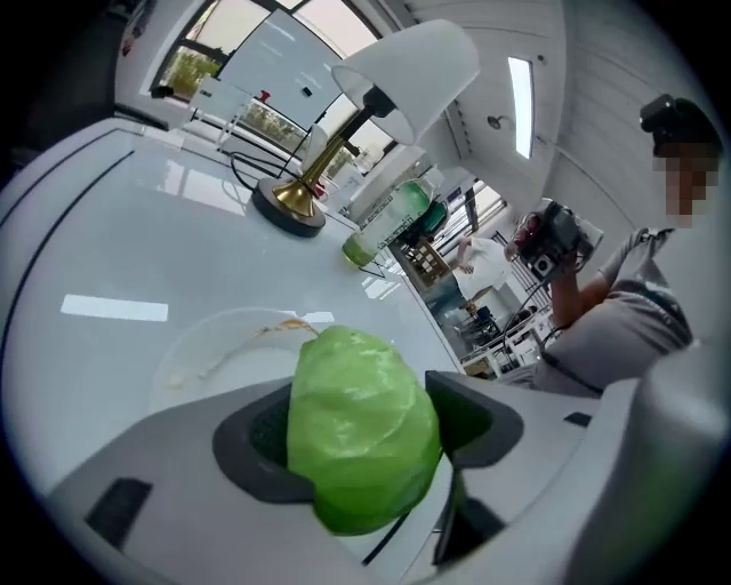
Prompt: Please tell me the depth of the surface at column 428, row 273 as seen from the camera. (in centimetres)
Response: Around 367.4 cm.

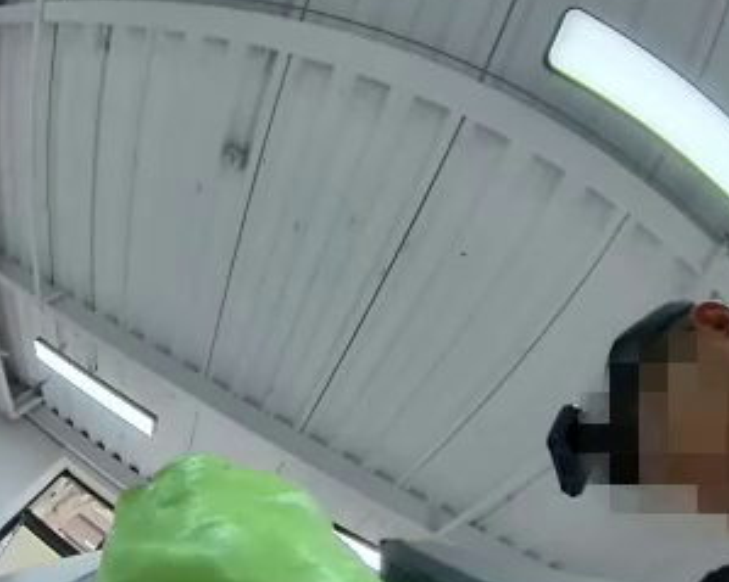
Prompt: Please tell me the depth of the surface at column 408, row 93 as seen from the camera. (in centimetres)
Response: Around 144.5 cm.

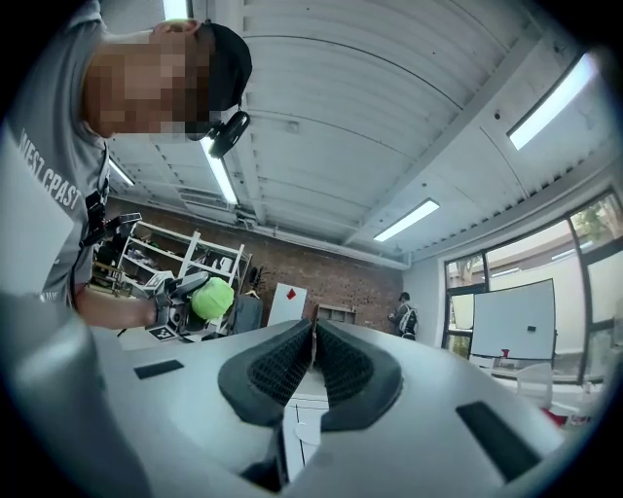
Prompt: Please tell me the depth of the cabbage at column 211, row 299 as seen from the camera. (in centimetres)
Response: Around 26.3 cm.

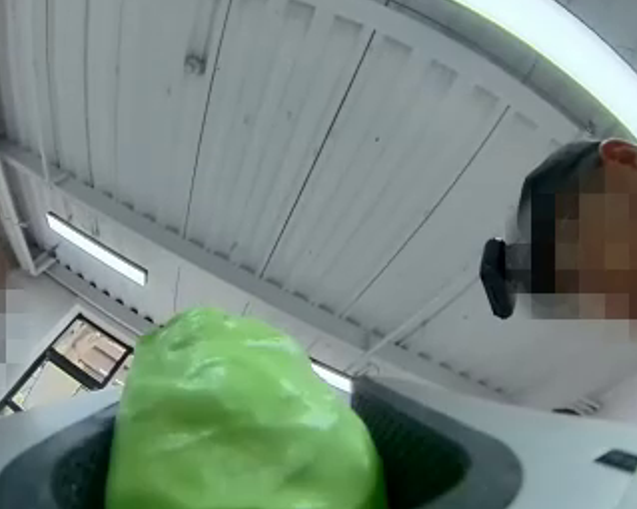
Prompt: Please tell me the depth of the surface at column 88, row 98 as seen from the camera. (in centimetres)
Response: Around 163.9 cm.

